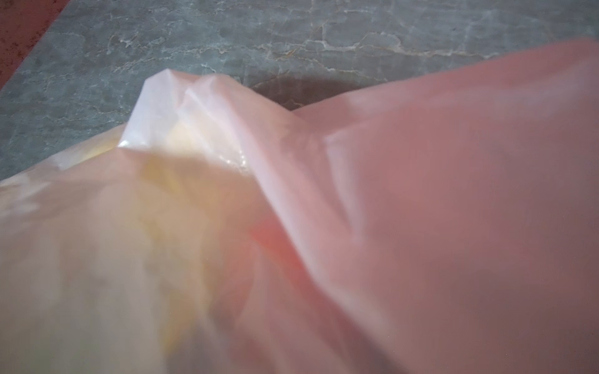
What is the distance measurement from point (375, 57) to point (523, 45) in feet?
0.321

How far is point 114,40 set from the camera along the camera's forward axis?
0.807 feet

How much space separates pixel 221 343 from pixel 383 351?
48 millimetres

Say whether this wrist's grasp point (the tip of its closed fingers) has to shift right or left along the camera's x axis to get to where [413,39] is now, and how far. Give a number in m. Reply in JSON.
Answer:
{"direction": "right", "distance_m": 0.093}

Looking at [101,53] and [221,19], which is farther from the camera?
[101,53]

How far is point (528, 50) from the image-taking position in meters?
0.145

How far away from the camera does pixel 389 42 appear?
0.169 metres

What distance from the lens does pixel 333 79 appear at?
0.559ft

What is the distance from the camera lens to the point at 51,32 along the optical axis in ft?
0.913

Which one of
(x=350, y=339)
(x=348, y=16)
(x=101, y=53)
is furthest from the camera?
(x=101, y=53)

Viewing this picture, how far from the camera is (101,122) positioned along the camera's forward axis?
0.700ft

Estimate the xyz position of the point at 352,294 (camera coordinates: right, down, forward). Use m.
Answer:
(0.027, 0.051, 0.101)

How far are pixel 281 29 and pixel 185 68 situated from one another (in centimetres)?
10.1

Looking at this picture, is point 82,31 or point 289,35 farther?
point 82,31

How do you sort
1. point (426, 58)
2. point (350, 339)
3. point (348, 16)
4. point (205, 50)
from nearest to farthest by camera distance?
point (350, 339)
point (426, 58)
point (348, 16)
point (205, 50)

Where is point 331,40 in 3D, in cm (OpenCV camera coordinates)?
(3.1, -11.4, 18.1)

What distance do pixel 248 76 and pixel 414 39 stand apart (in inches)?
5.46

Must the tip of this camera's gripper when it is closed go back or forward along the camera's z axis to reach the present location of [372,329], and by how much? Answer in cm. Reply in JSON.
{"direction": "back", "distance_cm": 2.6}

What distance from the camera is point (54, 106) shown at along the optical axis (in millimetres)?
236

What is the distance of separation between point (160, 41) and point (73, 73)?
117 millimetres

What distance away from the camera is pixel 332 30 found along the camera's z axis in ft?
0.604

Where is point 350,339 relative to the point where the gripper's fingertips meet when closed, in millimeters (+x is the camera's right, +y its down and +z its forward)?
(24, 12, -6)

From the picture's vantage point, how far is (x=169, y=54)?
219 millimetres

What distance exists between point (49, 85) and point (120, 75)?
0.105m

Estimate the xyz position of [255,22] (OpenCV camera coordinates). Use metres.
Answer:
(-0.040, -0.146, 0.206)

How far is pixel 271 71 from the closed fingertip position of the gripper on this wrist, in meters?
0.169

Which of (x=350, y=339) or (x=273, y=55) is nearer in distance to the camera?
(x=350, y=339)
